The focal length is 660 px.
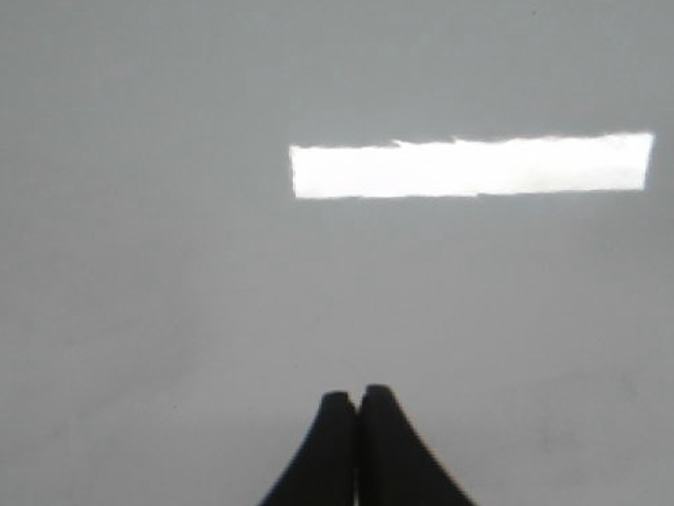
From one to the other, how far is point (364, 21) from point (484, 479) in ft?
0.692

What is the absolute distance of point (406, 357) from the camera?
25.8cm

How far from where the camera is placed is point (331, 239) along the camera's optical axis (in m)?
0.279

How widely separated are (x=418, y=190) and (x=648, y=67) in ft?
0.384

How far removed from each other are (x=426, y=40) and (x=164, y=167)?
0.133 metres

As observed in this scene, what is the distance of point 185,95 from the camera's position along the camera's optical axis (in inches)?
12.30

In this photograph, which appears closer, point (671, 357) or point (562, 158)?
point (671, 357)

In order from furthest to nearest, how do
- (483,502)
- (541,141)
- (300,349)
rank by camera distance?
(541,141) → (300,349) → (483,502)

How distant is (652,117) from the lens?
0.282 meters

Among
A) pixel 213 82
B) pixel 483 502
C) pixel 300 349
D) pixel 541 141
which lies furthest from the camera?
pixel 213 82

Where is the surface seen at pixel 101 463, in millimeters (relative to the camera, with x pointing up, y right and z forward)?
(-80, -90, 257)

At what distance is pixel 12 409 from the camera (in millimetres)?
268

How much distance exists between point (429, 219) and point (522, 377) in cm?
7.5

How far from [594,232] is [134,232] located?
0.193m

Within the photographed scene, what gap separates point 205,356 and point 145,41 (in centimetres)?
15.9

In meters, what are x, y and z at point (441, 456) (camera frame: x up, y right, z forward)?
(-0.075, 0.039, 0.244)

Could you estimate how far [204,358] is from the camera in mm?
267

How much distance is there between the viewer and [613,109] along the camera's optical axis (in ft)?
0.938

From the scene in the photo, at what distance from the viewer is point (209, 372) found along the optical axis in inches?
10.41

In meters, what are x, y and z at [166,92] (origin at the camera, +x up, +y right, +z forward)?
(0.074, -0.079, 0.314)

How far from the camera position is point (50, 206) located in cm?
29.9

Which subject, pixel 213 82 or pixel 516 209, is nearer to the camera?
pixel 516 209

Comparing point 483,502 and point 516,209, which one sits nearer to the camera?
point 483,502
